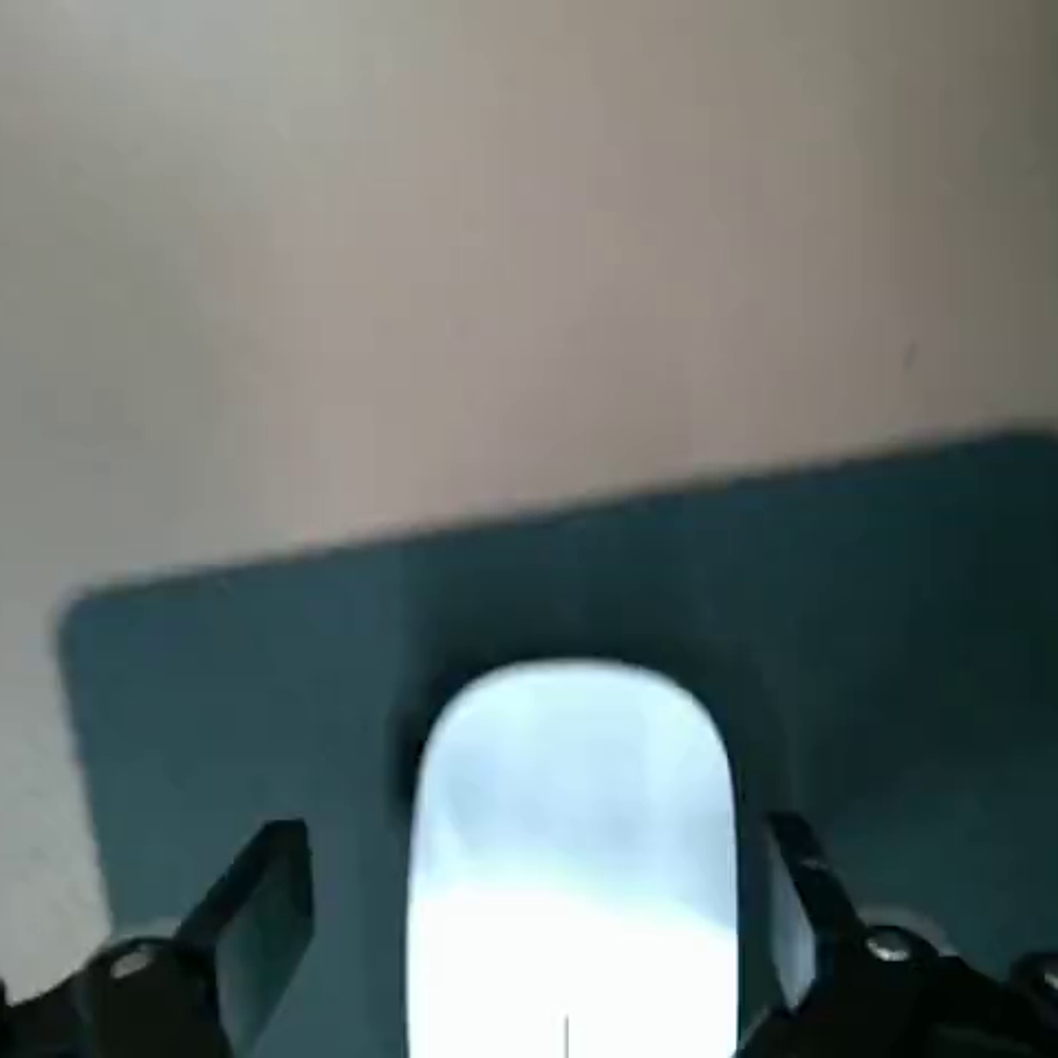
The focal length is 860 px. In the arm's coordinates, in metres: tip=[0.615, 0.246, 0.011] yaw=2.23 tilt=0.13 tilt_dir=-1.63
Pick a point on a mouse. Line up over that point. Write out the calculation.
Mouse: at (569, 838)
Spot straight below the gripper: (542, 831)
Error right in the picture ≈ 0.007 m
Error up in the picture ≈ 0.004 m
Picture right, in the arm's axes = (cos(yaw), sin(yaw)) = (cos(2.23), sin(2.23)) = (-0.612, 0.790)
Picture up, in the arm's axes = (-sin(yaw), cos(yaw)) = (-0.790, -0.612)
Move = error right × picture right + error up × picture up = 0.007 × (-0.612, 0.790) + 0.004 × (-0.790, -0.612) = (-0.007, 0.003) m
Goal = tip + move = (0.615, 0.246) + (-0.007, 0.003) = (0.608, 0.249) m
Distance to move = √((-0.007)² + 0.003²) = 0.008 m
Lined up to begin with (within 0.02 m)? 0.008 < 0.02, so yes
